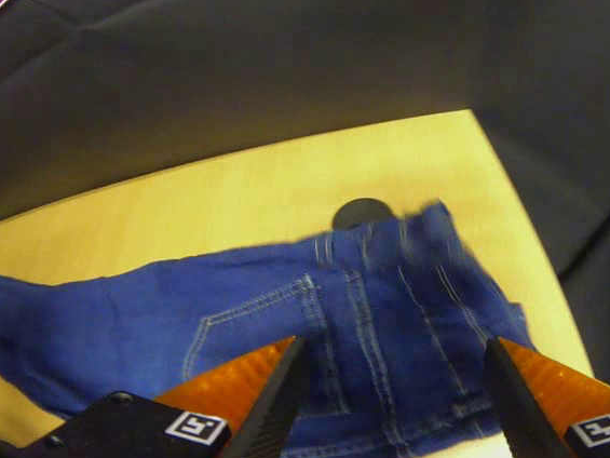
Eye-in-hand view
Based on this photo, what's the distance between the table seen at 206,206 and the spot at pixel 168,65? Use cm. 18.2 centimeters.
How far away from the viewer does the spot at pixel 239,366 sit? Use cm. 12.8 centimeters.
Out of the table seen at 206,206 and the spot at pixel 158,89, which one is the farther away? The table seen at 206,206.
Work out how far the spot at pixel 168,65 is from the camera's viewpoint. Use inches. 9.2 inches.
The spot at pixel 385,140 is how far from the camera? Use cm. 33.7 centimeters.
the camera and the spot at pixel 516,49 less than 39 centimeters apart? Yes.
